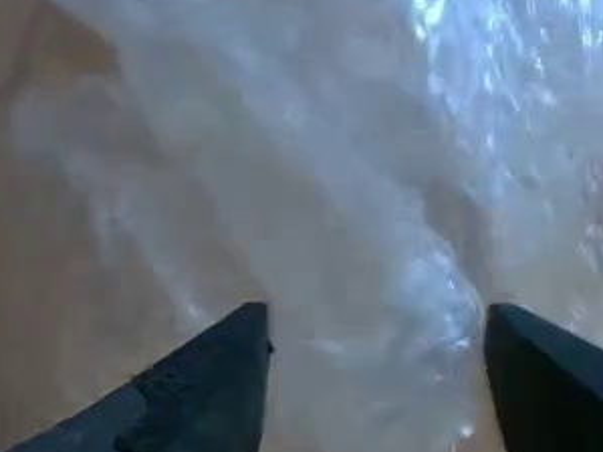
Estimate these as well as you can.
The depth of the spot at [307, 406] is 14.5 cm.
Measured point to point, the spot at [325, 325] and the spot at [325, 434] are 2.6 cm apart.
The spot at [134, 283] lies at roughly 16.4 cm from the camera.
